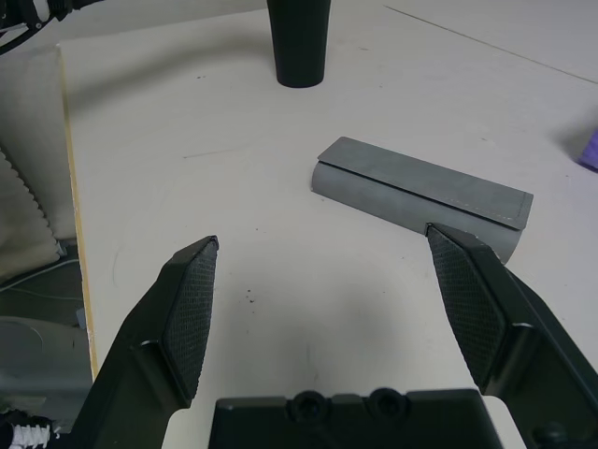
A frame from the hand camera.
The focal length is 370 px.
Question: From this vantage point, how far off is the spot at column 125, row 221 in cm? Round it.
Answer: Roughly 29 centimetres from the viewpoint.

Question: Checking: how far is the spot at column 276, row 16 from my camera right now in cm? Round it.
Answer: Around 40 centimetres.

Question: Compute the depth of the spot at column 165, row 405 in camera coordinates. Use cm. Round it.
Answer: Looks like 9 centimetres.

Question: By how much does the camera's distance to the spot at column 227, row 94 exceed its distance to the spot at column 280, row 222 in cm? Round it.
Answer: The gap is 16 centimetres.

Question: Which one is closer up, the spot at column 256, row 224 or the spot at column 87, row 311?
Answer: The spot at column 87, row 311, it seems.

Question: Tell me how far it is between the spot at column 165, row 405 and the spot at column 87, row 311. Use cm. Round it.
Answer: 18 centimetres

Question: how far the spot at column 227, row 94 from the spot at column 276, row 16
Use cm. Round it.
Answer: Roughly 10 centimetres in a straight line.

